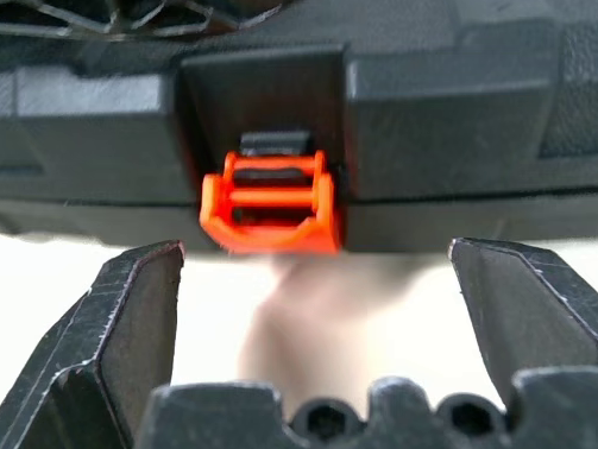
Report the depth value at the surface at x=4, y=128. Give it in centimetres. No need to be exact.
10 centimeters
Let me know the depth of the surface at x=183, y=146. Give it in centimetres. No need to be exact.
10 centimeters
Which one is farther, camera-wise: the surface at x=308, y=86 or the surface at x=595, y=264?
the surface at x=595, y=264
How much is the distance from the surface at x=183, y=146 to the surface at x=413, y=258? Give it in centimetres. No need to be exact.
7 centimeters
